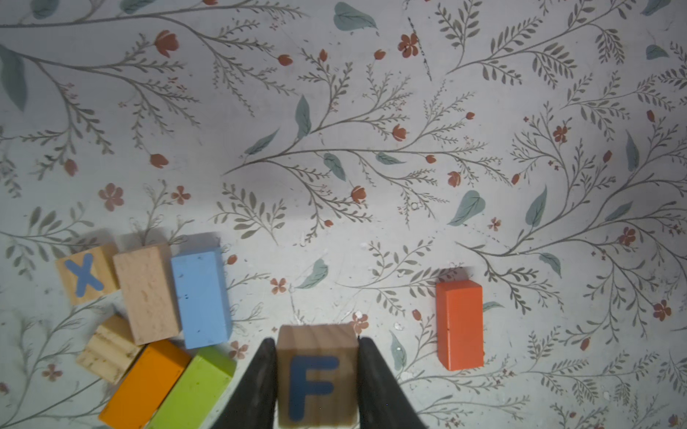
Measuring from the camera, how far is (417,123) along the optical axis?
19.5 centimetres

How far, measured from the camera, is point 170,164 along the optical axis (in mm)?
162

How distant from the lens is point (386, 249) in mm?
197

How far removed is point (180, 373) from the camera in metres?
0.163

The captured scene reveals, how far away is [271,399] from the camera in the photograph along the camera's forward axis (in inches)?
3.01

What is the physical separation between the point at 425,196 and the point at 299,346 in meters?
0.151

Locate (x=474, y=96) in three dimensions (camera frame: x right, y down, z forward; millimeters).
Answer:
(101, -87, 202)

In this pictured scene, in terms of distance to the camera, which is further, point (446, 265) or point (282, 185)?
point (446, 265)

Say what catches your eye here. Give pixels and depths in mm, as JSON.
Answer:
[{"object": "red-orange block", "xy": [460, 324], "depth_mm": 196}, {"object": "blue block", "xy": [201, 298], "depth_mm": 160}, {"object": "counter", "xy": [369, 107], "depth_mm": 186}]

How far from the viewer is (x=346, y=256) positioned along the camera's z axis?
0.628 ft

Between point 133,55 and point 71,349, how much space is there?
0.653 ft

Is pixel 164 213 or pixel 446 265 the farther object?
pixel 446 265

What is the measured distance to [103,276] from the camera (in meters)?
0.148

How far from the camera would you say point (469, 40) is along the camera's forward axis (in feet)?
0.649

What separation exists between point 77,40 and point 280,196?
0.539ft

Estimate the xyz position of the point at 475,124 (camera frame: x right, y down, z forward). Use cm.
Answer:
(10.3, -6.7, 20.4)

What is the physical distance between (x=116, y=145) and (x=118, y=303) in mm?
105
